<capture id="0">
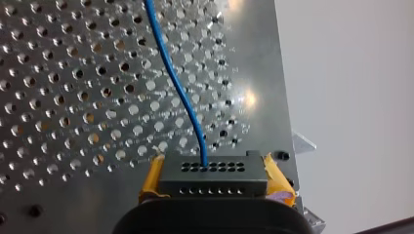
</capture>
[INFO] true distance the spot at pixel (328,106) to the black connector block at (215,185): 27.7 centimeters.
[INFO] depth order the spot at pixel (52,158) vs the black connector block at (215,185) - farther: The spot at pixel (52,158).
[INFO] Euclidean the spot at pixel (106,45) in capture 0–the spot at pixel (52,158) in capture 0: 11.2 centimeters.
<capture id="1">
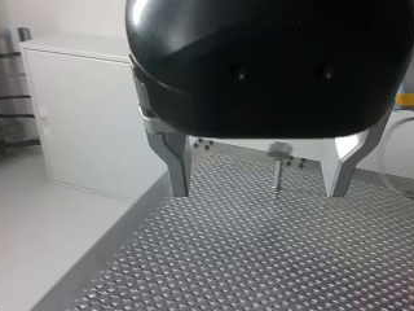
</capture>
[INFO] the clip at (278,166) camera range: 80.3 centimeters.
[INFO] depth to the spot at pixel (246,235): 70.4 centimeters.
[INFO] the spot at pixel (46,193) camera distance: 209.7 centimeters.
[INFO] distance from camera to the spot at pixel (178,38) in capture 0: 27.3 centimeters.
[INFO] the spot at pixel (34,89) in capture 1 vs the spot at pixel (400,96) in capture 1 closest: The spot at pixel (400,96) in capture 1.
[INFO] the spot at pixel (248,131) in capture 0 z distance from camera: 29.6 centimeters.
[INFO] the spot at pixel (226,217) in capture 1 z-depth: 74.9 centimeters.
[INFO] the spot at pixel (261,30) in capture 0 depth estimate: 28.7 centimeters.
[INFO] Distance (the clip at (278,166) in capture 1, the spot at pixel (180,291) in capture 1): 33.6 centimeters.
